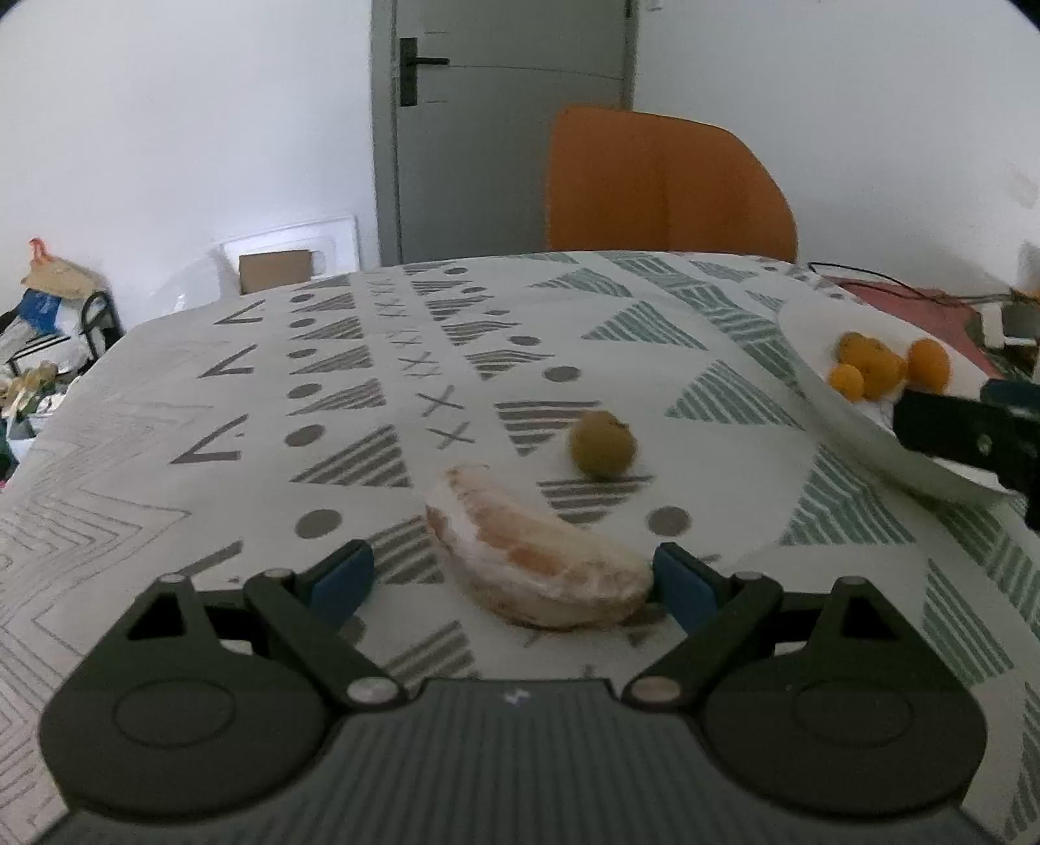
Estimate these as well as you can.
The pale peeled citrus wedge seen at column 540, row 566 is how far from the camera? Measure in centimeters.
about 14 centimeters

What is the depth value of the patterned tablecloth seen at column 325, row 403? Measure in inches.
about 9 inches

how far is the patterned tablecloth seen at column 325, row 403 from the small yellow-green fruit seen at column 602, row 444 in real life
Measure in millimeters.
about 130 millimeters

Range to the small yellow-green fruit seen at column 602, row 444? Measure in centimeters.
about 18 centimeters

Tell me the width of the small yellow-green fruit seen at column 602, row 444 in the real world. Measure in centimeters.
about 3 centimeters

